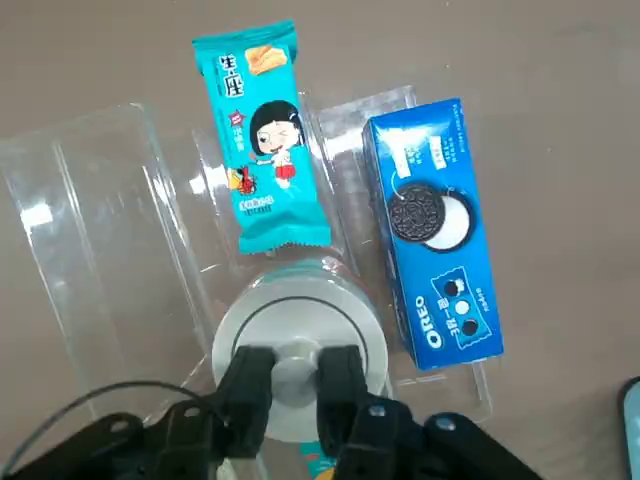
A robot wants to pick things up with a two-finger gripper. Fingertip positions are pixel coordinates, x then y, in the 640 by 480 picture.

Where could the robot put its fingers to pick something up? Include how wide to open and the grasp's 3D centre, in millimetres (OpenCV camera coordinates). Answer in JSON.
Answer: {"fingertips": [[214, 158], [325, 138]], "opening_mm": 69, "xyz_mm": [-32, -58, 236]}

